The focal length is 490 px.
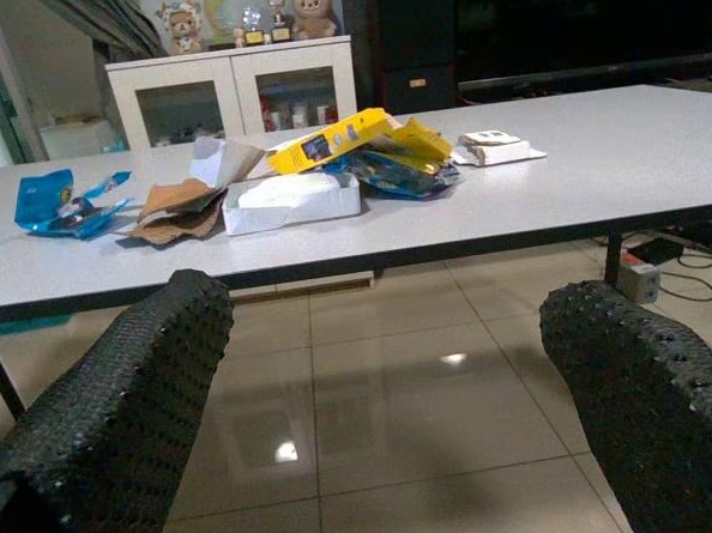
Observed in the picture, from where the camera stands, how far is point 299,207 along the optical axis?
0.496 meters

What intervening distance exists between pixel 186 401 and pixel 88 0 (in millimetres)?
1926

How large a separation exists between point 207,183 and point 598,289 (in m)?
0.453

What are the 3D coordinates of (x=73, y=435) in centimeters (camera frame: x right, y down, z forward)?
(-3.3, 2.0, 5.7)

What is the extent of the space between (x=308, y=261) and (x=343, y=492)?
803 mm

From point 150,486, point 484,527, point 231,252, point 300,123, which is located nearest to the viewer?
point 150,486

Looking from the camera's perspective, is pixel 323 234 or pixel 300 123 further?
pixel 300 123

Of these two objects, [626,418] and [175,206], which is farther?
[175,206]

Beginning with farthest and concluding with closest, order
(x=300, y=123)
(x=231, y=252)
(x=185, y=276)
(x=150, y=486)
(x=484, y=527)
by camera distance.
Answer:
(x=300, y=123) → (x=484, y=527) → (x=231, y=252) → (x=185, y=276) → (x=150, y=486)

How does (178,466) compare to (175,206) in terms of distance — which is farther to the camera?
(175,206)

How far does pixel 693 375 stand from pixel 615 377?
1.5 centimetres

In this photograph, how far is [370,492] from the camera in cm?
104.9

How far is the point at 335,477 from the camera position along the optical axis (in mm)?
1095

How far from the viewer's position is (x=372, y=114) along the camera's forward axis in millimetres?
479

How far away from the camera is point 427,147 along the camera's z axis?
1.717 feet

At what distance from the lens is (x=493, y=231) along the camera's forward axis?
1.444 feet

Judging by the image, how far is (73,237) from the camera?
1.772ft

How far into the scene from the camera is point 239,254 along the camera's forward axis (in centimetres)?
45.1

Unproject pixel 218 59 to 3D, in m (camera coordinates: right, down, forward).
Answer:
(-0.398, -0.602, 1.393)

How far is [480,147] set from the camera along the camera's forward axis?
25.14 inches

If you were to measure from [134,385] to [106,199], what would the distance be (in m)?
0.694

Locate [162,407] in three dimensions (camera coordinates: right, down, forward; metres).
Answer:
(-0.028, 0.021, 0.071)

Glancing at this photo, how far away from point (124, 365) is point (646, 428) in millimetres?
74
